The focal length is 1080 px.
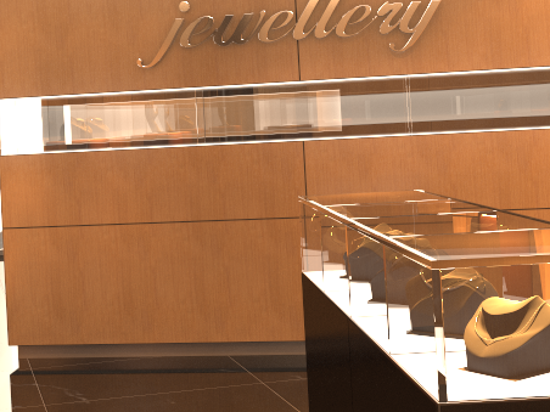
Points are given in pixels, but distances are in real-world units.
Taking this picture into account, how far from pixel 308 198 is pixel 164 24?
2606 mm

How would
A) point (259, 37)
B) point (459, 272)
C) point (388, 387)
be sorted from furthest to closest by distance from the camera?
point (259, 37) → point (388, 387) → point (459, 272)

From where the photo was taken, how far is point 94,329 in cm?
753

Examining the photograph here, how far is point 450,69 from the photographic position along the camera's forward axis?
7.21 metres

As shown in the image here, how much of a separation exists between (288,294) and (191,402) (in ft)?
4.42

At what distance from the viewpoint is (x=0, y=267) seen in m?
12.6

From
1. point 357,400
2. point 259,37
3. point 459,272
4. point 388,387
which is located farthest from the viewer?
point 259,37

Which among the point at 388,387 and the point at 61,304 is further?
the point at 61,304

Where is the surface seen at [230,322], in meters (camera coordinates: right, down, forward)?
(-0.31, 0.79, 7.46)

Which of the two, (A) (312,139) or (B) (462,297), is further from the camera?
(A) (312,139)

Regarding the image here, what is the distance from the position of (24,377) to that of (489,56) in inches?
145

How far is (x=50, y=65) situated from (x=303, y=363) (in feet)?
8.73

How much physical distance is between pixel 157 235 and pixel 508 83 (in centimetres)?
254

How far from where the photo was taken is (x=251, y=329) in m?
7.46

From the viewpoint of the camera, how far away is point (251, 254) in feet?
24.3

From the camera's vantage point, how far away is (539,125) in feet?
23.7

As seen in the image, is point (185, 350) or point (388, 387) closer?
point (388, 387)

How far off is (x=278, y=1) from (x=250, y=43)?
0.34 meters

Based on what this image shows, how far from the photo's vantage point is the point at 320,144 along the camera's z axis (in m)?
7.31

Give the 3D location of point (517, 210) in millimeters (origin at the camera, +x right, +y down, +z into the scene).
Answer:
(1563, 21, 7264)

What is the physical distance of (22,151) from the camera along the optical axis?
7.47 meters

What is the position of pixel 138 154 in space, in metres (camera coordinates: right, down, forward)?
(-0.94, -0.35, 7.40)

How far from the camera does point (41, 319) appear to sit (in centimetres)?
755
